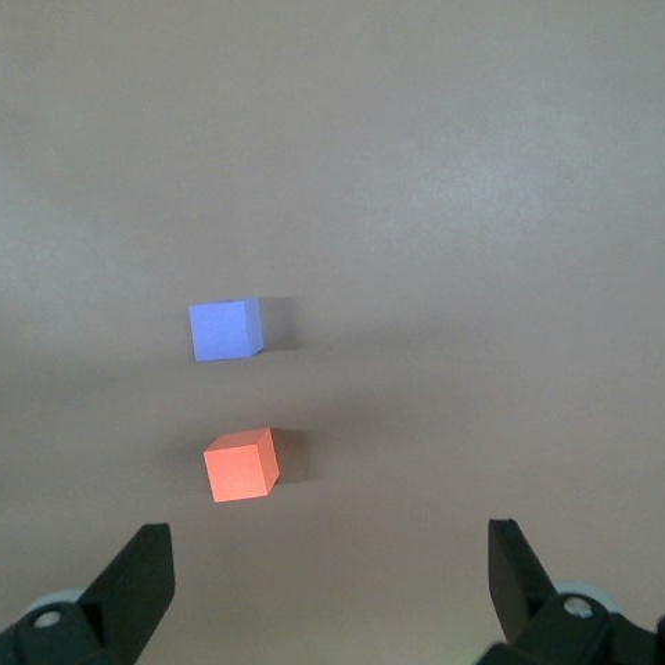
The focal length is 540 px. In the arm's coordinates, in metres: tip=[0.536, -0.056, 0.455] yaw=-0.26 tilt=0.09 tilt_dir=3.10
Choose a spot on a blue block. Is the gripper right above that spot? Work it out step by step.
Blue block: at (226, 329)
Where the gripper would land: (389, 332)
Error right in the picture ≈ -0.169 m
Error up in the picture ≈ 0.012 m
Picture right, in the arm's axes = (cos(yaw), sin(yaw)) = (cos(-0.26), sin(-0.26)) = (0.966, -0.257)
Picture up, in the arm's axes = (-sin(yaw), cos(yaw)) = (0.257, 0.966)
Move = error right × picture right + error up × picture up = -0.169 × (0.966, -0.257) + 0.012 × (0.257, 0.966) = (-0.160, 0.055) m
Target = tip + move = (0.536, -0.056) + (-0.160, 0.055) = (0.376, -0.001) m
Distance to move = √((-0.160)² + 0.055²) = 0.169 m
Lined up (within 0.02 m)? 0.169 ≥ 0.02, so no
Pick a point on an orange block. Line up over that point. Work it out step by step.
Orange block: at (241, 457)
Where the gripper would land: (389, 332)
Error right in the picture ≈ -0.160 m
Error up in the picture ≈ -0.130 m
Picture right, in the arm's axes = (cos(yaw), sin(yaw)) = (cos(-0.26), sin(-0.26)) = (0.966, -0.257)
Picture up, in the arm's axes = (-sin(yaw), cos(yaw)) = (0.257, 0.966)
Move = error right × picture right + error up × picture up = -0.160 × (0.966, -0.257) + (-0.130) × (0.257, 0.966) = (-0.188, -0.084) m
Target = tip + move = (0.536, -0.056) + (-0.188, -0.084) = (0.348, -0.140) m
Distance to move = √((-0.188)² + (-0.084)²) = 0.206 m
Lined up before moving (within 0.02 m)? 0.206 ≥ 0.02, so no
